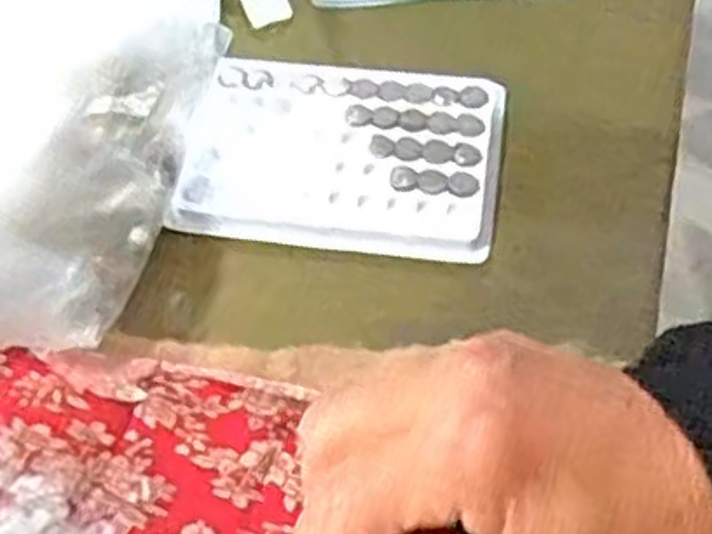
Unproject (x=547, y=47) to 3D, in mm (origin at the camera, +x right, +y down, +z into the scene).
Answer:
(86, -98, 459)

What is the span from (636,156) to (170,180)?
19.1cm

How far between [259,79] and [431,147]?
0.280 ft

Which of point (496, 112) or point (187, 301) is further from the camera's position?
point (496, 112)

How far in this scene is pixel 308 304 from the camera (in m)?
0.387

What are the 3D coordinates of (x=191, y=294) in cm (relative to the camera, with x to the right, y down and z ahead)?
(-6.3, 1.0, 39.2)

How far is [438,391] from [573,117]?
19.8 centimetres

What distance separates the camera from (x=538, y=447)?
0.258 metres

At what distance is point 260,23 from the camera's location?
47.3cm

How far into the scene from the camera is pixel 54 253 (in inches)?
14.33

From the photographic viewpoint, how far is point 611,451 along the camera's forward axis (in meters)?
0.264

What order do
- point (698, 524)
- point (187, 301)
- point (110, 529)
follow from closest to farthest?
point (698, 524) → point (110, 529) → point (187, 301)

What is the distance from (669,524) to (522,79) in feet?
0.779

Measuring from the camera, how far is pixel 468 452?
0.847ft

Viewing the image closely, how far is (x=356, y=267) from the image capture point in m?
0.394

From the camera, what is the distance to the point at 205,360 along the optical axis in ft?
1.180

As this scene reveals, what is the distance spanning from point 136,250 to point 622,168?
197 millimetres

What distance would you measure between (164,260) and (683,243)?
1024 mm

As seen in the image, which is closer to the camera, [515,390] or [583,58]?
[515,390]

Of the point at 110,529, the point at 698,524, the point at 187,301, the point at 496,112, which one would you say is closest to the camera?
the point at 698,524

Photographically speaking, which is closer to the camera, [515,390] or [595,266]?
[515,390]

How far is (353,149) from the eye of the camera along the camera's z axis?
0.419m

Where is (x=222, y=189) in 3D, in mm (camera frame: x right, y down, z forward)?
(-54, -31, 409)
